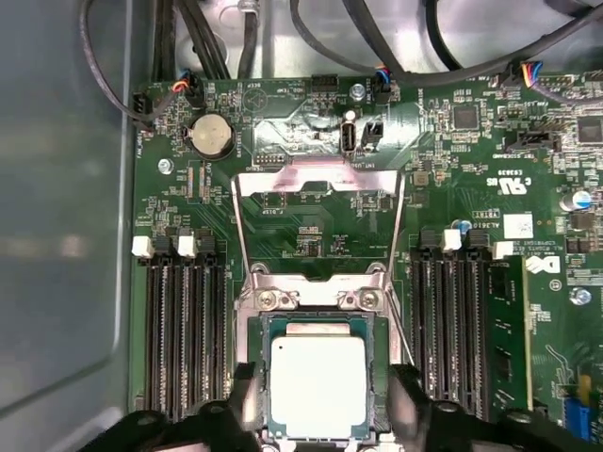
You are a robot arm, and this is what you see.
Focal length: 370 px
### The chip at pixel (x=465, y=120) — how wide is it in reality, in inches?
0.5 inches.

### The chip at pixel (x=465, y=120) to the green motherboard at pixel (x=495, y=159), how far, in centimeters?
2.4 centimeters.

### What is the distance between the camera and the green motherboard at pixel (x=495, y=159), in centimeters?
17.7 centimeters.

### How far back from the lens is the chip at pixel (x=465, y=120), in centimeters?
17.9 centimeters.

